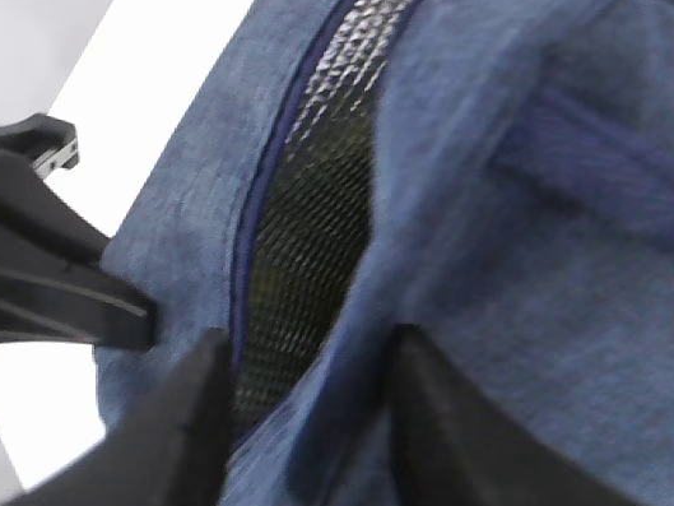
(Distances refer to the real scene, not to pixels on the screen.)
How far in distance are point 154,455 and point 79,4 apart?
2.524 feet

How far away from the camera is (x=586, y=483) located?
0.238 feet

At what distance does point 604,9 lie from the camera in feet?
0.345

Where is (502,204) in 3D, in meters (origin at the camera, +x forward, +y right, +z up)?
(0.116, 0.030, 0.009)

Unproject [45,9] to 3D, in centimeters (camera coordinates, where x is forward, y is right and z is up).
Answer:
(70.2, -33.4, 27.9)

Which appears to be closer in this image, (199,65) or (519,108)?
(519,108)

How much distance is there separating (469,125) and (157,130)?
51.8 cm

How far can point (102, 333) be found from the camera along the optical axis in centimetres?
19.0

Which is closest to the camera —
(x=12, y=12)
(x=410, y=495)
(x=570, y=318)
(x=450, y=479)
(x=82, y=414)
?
(x=450, y=479)

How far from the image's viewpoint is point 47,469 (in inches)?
19.59

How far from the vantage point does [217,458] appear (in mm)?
105

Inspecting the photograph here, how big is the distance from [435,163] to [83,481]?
7.1cm

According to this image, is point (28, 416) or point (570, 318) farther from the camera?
point (28, 416)

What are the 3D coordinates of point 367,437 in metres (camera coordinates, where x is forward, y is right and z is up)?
(0.115, 0.005, -0.034)

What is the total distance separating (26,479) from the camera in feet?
1.684

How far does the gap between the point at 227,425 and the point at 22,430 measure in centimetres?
50.6

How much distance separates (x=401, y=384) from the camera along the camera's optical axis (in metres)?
0.104

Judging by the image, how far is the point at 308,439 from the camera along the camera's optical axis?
11.2cm

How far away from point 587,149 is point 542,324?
4.1 cm

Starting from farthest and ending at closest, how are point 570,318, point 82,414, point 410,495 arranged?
point 82,414, point 570,318, point 410,495

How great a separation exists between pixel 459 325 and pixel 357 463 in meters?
0.034

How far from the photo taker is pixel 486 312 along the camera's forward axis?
131mm

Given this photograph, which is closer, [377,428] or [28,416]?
[377,428]
